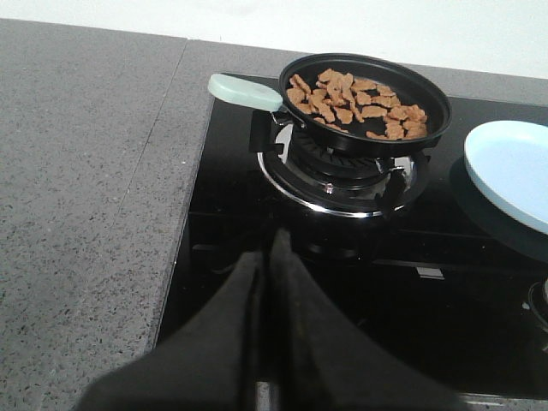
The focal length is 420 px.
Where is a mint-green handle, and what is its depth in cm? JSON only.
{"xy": [229, 89], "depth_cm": 31.4}
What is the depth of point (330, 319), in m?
0.083
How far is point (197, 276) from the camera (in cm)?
33.3
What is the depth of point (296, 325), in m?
0.083
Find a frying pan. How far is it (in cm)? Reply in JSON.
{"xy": [413, 89], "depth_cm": 44.0}
